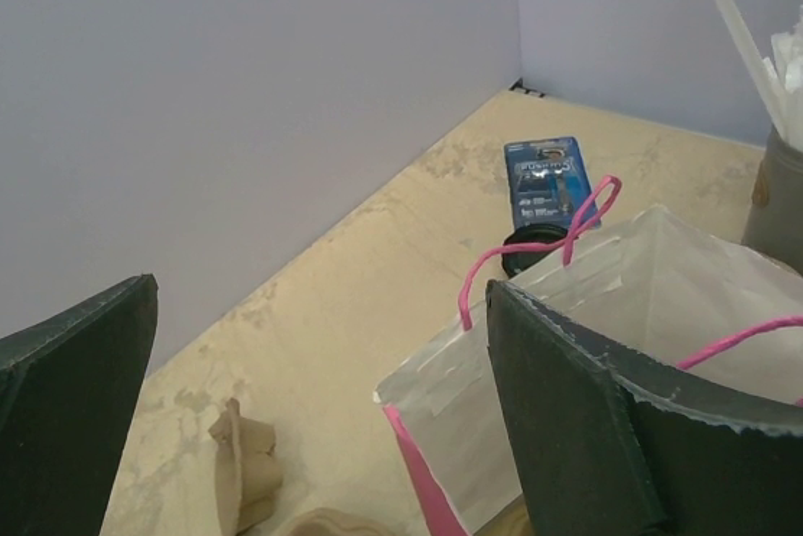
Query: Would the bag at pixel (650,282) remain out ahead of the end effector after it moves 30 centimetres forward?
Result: no
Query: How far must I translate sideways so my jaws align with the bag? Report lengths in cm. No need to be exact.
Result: 21 to the right
